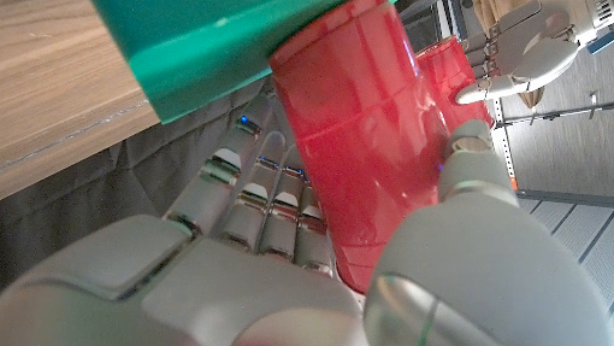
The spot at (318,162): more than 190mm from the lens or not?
no
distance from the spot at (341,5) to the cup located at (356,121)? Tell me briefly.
Around 36mm.
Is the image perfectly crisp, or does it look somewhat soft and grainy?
It looks somewhat soft and grainy.
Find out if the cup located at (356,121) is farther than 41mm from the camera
yes
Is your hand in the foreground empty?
No, there is a red object between its thumb and fingers.
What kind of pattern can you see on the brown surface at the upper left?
It has a streaky wood-grain pattern.
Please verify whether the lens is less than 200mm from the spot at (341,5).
yes
